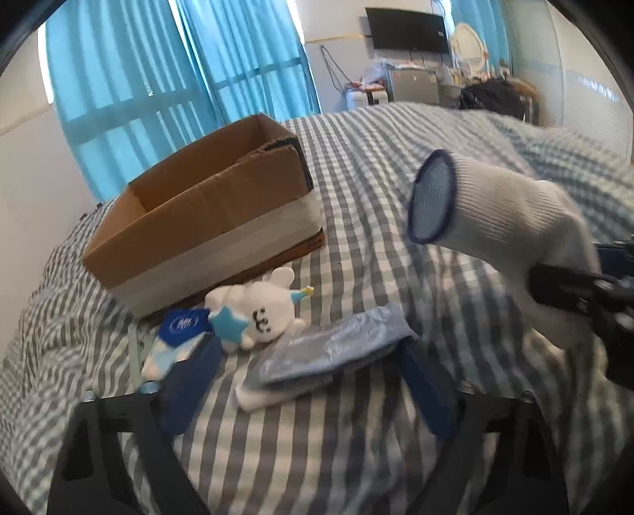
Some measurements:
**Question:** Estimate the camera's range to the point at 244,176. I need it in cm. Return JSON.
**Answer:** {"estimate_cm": 15.9}

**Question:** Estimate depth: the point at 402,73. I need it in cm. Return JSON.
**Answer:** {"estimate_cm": 122.3}

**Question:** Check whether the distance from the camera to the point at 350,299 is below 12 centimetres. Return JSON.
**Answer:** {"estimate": false}

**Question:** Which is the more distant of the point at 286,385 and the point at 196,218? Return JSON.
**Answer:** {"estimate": "point at 196,218"}

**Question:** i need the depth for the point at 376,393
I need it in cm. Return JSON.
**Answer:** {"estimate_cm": 12.9}

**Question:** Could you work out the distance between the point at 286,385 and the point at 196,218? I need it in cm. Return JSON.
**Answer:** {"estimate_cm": 13.1}

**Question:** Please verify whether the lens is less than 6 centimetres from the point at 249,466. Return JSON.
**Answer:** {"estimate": false}

